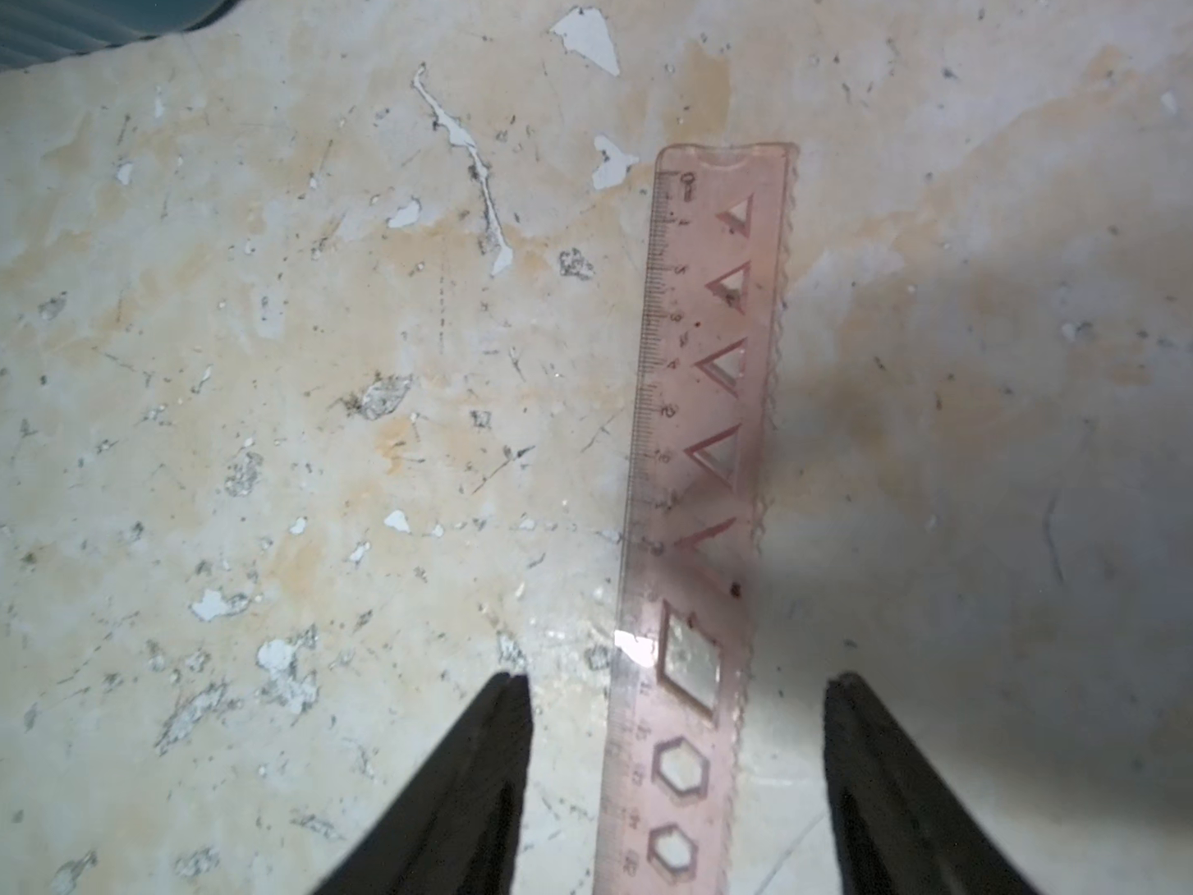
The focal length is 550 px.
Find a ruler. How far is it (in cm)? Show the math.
Position in the image: (720, 191)
Edge pixels: (626, 513), (758, 525)
Apparent size = sqrt((758 - 626)^2 + (525 - 513)^2) = 133 px
Real size: about 3.1 cm
Distance from the camera = focal length * real size / apparent size = 550 * 3.1 / 133 = 12.8 cm
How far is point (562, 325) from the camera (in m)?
0.137
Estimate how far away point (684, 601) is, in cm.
12.9
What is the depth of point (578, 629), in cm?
13.7
